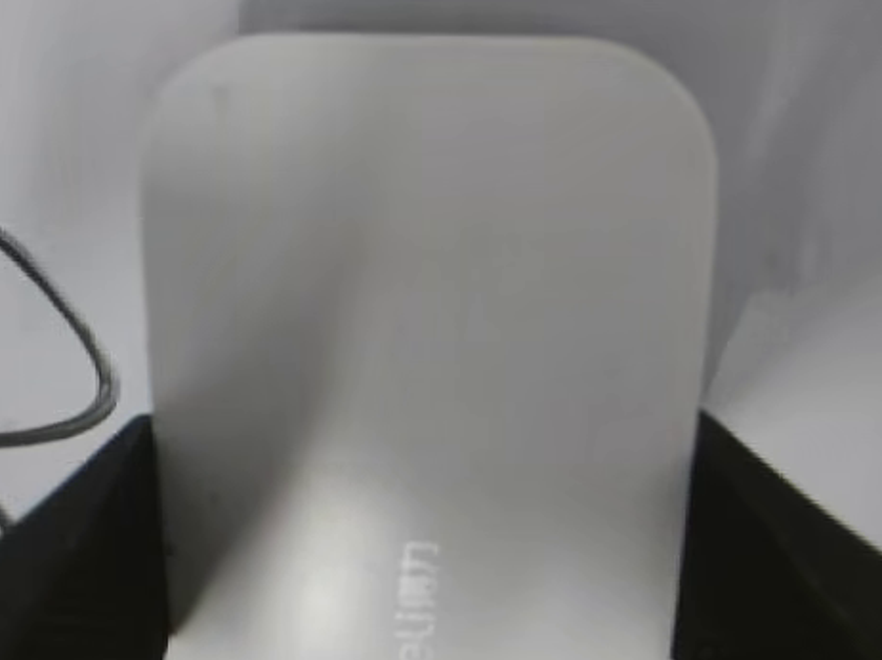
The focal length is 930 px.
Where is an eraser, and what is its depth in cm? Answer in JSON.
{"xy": [424, 292], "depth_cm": 9.9}
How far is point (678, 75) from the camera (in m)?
0.118
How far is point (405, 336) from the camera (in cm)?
10.0
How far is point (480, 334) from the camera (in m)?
0.100
